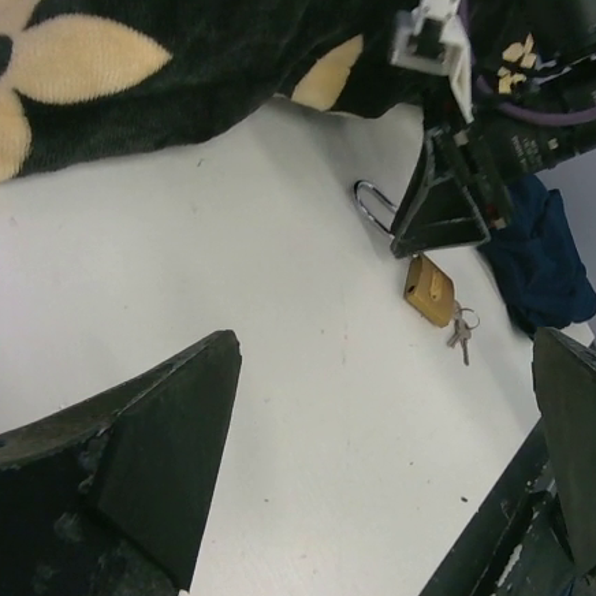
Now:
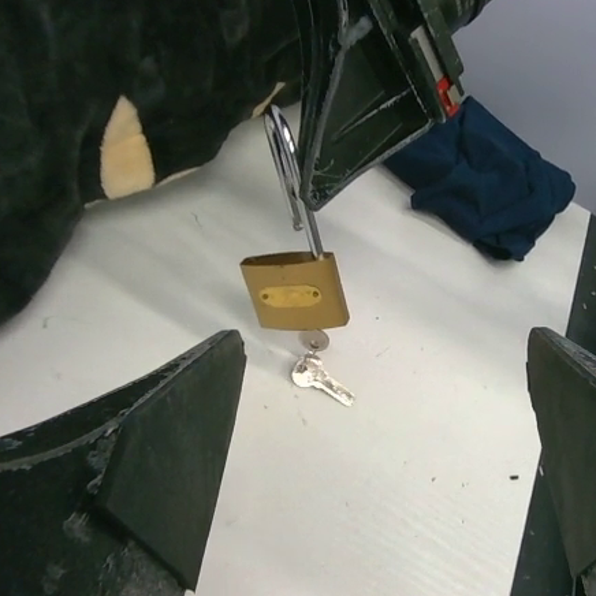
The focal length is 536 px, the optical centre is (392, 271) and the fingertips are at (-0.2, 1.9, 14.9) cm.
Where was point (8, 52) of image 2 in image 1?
out of view
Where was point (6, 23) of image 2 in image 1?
out of view
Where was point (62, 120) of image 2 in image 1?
[315, 24]
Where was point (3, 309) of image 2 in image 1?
[192, 134]
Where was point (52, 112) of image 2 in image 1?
[314, 15]
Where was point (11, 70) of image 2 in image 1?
out of view
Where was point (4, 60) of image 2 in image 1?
out of view
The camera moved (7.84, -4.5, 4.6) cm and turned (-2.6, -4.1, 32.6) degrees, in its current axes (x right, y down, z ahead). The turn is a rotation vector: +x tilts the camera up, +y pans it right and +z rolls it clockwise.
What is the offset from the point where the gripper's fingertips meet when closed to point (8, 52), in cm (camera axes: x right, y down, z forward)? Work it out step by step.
Match in image 1: out of view, so can't triangulate
Estimated depth ≈ 26.1 cm
Right of the camera ≈ -19.0 cm
Down from the camera ≈ -10.8 cm
Offset = (right, down, depth) - fingertips = (-19.0, -10.8, 26.1) - (-0.2, 1.9, 14.9) = (-18.8, -12.7, 11.2) cm
Would closing now pinch that exact spot? no
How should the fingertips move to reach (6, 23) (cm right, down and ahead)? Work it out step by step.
Match in image 1: out of view, so can't triangulate
Estimated depth ≈ 25.8 cm
Right of the camera ≈ -18.9 cm
Down from the camera ≈ -12.1 cm
Offset = (right, down, depth) - fingertips = (-18.9, -12.1, 25.8) - (-0.2, 1.9, 14.9) = (-18.7, -14.0, 10.9) cm
Would closing now pinch that exact spot? no
